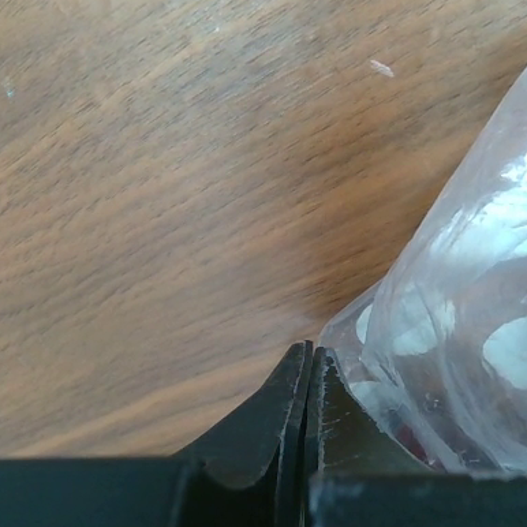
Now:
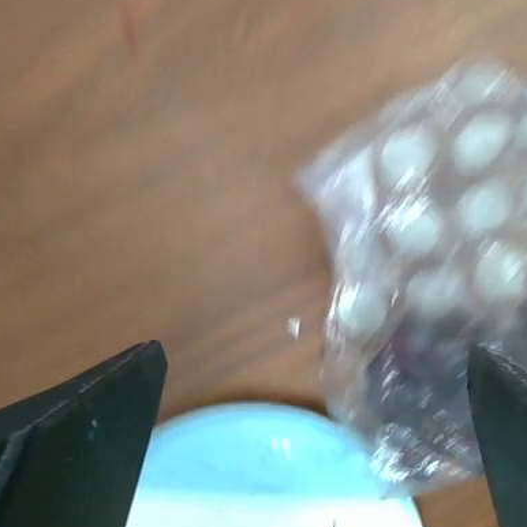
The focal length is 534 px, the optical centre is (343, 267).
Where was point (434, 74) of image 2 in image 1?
out of view
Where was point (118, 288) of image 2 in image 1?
out of view
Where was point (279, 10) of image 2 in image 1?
out of view
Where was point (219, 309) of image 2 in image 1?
[159, 360]
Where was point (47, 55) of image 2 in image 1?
out of view
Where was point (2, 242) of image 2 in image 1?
out of view
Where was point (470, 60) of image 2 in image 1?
out of view
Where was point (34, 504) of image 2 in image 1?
on the gripper
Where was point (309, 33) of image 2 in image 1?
out of view
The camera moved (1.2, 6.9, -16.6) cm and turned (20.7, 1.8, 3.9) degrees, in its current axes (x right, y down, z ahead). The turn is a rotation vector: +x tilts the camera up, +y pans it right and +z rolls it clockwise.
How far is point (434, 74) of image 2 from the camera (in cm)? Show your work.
Match in image 1: out of view, so can't triangulate
Depth ≈ 29.3 cm
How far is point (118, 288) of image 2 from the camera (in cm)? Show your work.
Match in image 1: out of view, so can't triangulate
Depth ≈ 31.4 cm
